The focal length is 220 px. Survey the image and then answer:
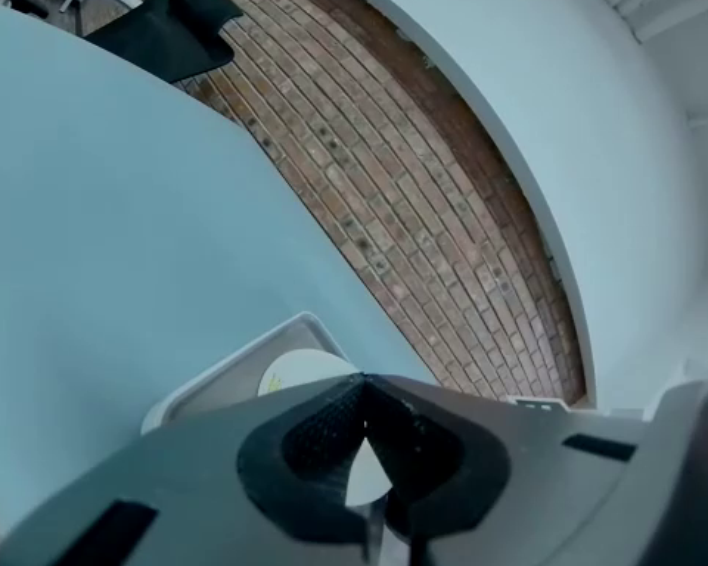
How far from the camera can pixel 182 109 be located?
33.9 centimetres

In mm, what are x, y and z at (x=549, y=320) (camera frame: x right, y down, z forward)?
(911, 194, 833)

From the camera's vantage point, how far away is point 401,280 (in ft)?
2.718

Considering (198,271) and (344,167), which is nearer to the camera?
(198,271)

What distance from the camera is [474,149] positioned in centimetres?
66.9

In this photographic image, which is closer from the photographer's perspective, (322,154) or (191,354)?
(191,354)

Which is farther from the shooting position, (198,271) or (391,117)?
(391,117)

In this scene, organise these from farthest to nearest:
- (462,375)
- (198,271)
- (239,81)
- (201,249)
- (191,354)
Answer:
(462,375) > (239,81) > (201,249) > (198,271) > (191,354)

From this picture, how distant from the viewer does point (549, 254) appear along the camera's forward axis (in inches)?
29.42

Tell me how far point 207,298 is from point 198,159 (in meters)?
0.287

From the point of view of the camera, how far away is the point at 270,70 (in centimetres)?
63.1

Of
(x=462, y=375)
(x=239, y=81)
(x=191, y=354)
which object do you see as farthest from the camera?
(x=462, y=375)

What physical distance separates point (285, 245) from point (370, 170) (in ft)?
1.539

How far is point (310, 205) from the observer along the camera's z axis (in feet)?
2.540

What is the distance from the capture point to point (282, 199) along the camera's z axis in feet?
1.959

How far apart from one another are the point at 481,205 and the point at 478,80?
0.437m

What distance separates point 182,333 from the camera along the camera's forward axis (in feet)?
0.513

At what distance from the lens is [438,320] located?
865 millimetres

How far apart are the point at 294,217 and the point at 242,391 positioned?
0.524 m

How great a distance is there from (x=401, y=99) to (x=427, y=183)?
329mm

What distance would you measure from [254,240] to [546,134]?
0.925 meters

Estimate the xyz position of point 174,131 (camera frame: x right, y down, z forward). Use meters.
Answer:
(-0.319, -0.257, 0.282)

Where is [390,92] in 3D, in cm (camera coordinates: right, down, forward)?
(12.4, -68.9, 63.5)
